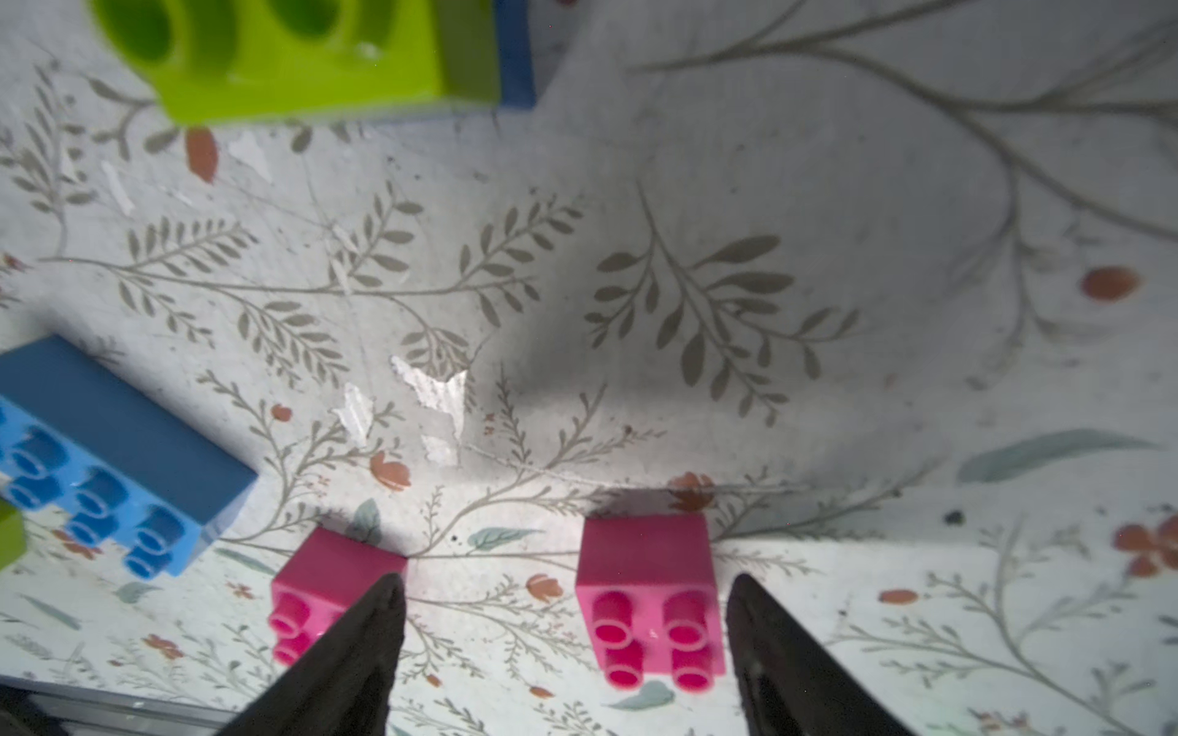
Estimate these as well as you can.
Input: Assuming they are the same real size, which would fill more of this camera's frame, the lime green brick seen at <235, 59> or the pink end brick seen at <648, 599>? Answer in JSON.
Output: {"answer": "the lime green brick"}
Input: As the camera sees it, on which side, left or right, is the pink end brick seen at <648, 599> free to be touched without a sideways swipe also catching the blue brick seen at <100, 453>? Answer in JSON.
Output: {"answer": "right"}
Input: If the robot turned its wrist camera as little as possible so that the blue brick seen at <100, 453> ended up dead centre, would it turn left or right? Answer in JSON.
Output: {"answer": "left"}
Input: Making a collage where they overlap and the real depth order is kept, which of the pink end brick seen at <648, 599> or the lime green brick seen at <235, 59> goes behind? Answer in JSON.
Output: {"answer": "the pink end brick"}
